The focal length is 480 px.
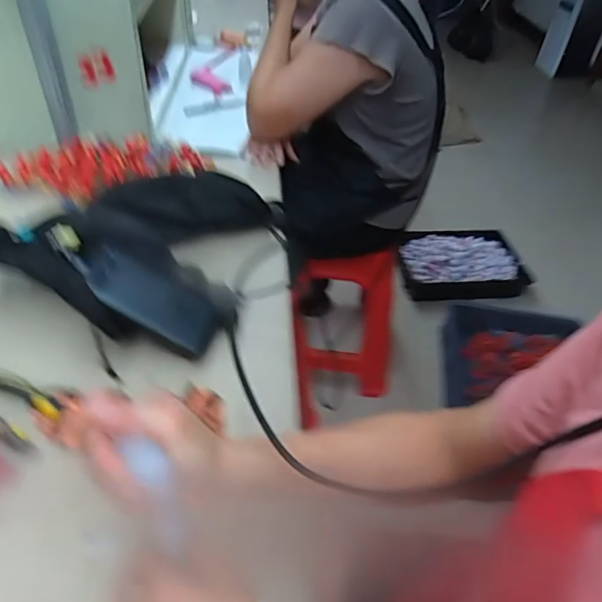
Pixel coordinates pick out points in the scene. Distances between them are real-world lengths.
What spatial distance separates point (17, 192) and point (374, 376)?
949 mm

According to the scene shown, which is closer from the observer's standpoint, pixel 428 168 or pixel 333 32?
pixel 333 32

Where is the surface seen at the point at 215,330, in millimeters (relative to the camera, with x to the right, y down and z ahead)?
(-99, 34, 564)

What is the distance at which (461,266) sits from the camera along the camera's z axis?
1663 millimetres

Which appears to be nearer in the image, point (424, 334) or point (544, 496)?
point (544, 496)

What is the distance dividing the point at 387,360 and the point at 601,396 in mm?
1133

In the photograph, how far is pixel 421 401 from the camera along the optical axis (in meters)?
1.319

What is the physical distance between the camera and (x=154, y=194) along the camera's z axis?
0.658m

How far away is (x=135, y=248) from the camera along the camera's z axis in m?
0.578

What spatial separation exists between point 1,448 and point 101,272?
19.3 centimetres

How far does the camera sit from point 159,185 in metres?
0.663

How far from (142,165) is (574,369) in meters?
0.706

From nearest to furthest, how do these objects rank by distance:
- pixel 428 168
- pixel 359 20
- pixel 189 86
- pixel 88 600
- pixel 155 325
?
pixel 88 600 → pixel 155 325 → pixel 359 20 → pixel 428 168 → pixel 189 86

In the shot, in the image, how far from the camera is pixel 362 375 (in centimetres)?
132.9

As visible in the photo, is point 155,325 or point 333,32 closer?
point 155,325

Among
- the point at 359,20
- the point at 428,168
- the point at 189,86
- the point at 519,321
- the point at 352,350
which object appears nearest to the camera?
the point at 359,20

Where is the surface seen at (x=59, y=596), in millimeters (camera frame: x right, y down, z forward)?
(-188, 231, 378)

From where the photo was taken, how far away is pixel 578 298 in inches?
92.88

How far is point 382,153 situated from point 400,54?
0.174 metres

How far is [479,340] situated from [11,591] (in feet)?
4.410

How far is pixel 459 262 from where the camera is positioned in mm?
1669

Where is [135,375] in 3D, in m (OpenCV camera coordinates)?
(-0.180, 0.081, 0.528)

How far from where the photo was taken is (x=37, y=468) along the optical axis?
44.1cm
